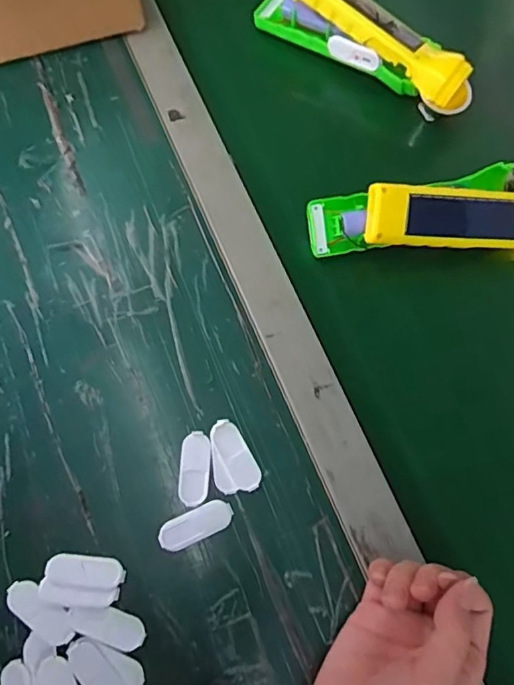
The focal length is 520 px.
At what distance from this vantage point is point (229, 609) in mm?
320

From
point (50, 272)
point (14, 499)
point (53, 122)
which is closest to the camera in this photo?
point (14, 499)

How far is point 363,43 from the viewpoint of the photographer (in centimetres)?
46.2

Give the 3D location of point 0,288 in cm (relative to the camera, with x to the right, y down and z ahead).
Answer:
(-19.8, -4.0, 40.4)

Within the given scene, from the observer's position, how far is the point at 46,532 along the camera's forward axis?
13.31 inches

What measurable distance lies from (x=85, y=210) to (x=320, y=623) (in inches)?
13.96

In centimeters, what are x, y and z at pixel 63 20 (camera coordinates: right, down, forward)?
(-16.6, -27.3, 47.0)

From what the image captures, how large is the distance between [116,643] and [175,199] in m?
0.327

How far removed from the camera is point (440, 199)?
0.388 m

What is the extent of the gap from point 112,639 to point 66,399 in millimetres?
165

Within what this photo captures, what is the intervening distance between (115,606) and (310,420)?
0.179 m

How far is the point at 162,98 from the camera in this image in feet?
1.535

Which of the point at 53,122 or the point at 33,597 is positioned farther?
the point at 53,122

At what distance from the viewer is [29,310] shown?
39.8cm

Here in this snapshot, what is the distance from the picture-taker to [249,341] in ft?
1.273

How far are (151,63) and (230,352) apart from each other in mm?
282

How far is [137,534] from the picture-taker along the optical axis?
1.101 feet

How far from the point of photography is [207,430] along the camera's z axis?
0.359m

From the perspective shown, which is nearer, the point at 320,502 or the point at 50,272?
the point at 320,502

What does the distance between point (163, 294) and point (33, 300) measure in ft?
0.325

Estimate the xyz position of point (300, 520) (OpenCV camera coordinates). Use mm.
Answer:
(29, 120, 339)

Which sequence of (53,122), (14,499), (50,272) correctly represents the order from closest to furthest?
(14,499), (50,272), (53,122)

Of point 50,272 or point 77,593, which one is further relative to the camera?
point 50,272
